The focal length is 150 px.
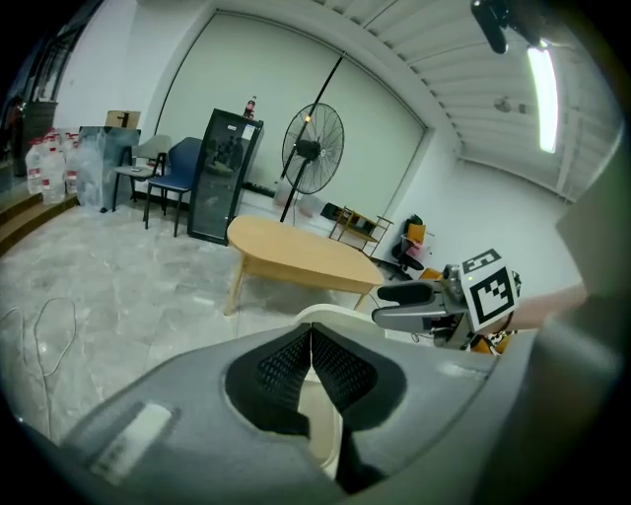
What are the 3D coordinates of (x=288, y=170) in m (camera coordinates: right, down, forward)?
(-0.210, -0.739, 1.259)

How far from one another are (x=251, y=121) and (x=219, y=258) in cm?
106.3

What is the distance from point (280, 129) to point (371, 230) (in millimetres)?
2050

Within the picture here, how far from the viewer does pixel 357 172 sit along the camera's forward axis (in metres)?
1.94

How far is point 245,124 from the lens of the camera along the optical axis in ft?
2.68

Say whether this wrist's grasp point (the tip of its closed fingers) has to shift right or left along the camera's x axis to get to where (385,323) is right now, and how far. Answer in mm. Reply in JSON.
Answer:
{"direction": "right", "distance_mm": 90}

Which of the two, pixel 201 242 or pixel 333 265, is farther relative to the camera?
pixel 201 242

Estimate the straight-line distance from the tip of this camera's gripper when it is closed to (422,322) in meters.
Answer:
0.14

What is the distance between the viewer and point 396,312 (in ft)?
0.56

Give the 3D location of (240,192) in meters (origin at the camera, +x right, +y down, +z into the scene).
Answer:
(-0.574, -0.467, 1.091)

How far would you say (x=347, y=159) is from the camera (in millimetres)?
1818

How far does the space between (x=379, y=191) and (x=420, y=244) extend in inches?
43.77

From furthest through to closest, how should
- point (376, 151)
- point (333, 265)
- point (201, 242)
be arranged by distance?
point (376, 151) > point (201, 242) > point (333, 265)

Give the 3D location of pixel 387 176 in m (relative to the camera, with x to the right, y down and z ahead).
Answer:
(1.221, -1.191, 2.076)

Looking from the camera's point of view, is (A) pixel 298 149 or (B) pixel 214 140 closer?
(B) pixel 214 140

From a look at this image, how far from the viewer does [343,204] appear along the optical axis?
85.16 inches

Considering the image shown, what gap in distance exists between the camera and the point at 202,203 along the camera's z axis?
40.07 inches

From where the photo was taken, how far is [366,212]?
2319 millimetres

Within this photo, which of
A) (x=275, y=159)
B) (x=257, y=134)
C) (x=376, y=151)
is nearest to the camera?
(x=257, y=134)

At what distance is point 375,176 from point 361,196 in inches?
15.31

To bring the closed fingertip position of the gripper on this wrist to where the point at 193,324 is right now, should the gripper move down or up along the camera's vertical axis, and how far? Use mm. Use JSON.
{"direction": "down", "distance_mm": 317}

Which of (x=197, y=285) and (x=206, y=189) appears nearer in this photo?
(x=197, y=285)

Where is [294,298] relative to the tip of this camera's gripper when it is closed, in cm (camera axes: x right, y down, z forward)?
(-13.7, 31.0, 98.6)

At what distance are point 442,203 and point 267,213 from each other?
3.21 meters

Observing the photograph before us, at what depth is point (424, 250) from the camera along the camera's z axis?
2086 mm

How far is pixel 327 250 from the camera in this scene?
0.95m

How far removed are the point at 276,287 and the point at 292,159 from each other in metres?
1.12
